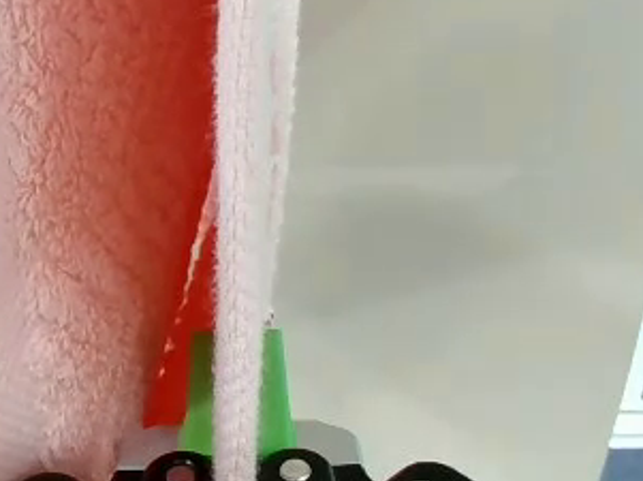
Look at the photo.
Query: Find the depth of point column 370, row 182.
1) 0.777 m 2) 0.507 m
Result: 2)
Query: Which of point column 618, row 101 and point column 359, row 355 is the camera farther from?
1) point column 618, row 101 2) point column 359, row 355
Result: 2)
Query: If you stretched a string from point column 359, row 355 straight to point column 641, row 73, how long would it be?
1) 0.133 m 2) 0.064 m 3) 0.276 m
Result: 3)
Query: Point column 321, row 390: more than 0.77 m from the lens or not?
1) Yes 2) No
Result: 2)
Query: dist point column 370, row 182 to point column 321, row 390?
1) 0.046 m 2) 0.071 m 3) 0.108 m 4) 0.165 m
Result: 4)
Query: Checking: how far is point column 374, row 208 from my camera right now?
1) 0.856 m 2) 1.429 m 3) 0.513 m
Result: 3)
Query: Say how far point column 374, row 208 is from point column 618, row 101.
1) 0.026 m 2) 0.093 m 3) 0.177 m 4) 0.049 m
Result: 3)
